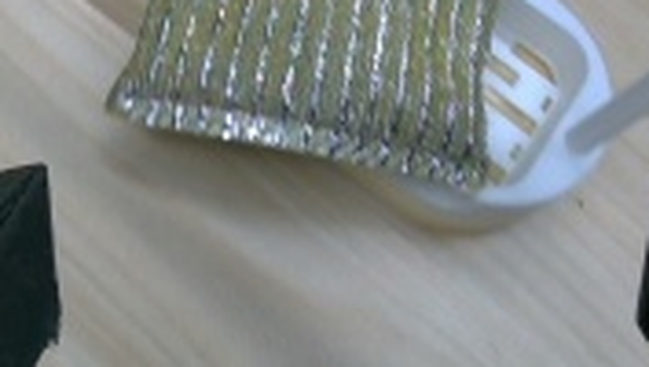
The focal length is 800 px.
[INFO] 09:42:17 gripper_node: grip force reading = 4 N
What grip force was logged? The logged grip force was 4 N.
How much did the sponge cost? The photo can't tell me what it cost.
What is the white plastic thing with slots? A slotted tray or soap dish.
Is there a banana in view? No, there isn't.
Camera distance of the white slotted tray at x=537, y=115? [meters] Answer in JSON. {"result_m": 0.221}
What is the distance between the spot at pixel x=511, y=229 and the white slotted tray at x=537, y=115, measured point to point? [meters] Answer in JSON. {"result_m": 0.032}
